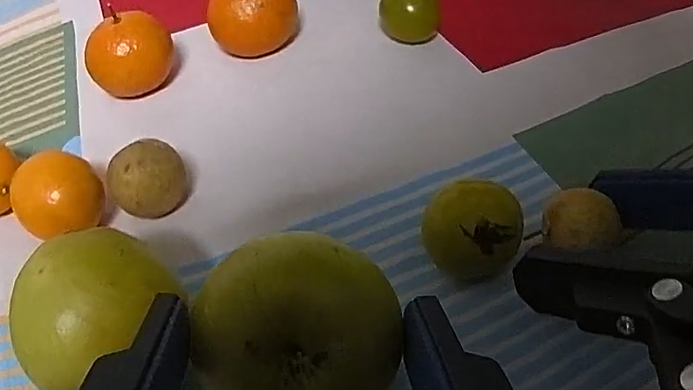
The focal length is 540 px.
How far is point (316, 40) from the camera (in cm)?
25.2
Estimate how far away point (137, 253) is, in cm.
13.0
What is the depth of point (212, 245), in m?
0.18
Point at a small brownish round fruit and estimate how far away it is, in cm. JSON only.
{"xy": [147, 179], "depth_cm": 17.5}
